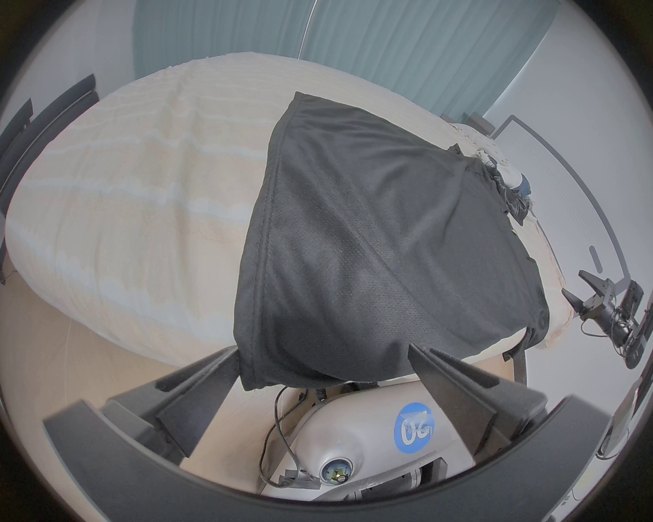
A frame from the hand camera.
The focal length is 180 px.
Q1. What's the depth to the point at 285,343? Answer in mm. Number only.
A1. 91

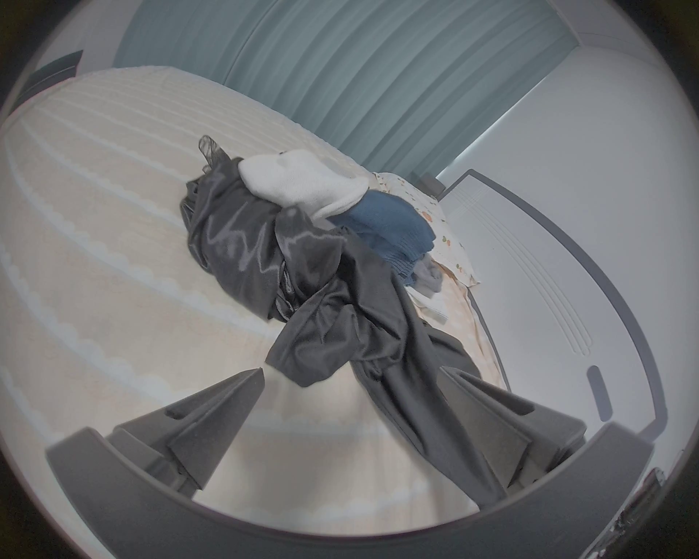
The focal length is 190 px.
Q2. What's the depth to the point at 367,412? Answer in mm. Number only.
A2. 171

